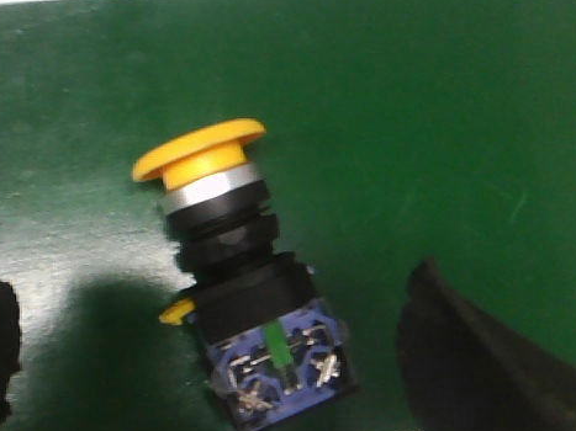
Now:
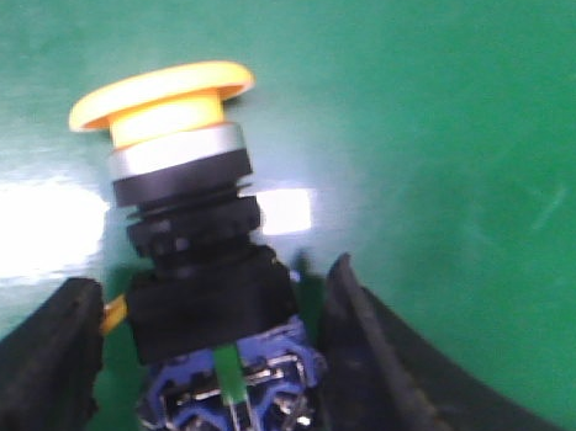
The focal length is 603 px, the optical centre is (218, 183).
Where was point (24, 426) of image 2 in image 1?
on the gripper
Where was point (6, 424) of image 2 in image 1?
on the gripper
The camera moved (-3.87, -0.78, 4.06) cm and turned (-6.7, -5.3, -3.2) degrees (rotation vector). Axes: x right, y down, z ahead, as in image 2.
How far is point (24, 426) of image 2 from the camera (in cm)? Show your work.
Match in image 1: it moves with the camera, so can't triangulate
Estimated depth ≈ 8.1 cm
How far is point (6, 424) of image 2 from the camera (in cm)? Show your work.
Match in image 1: it moves with the camera, so can't triangulate
Estimated depth ≈ 7.7 cm
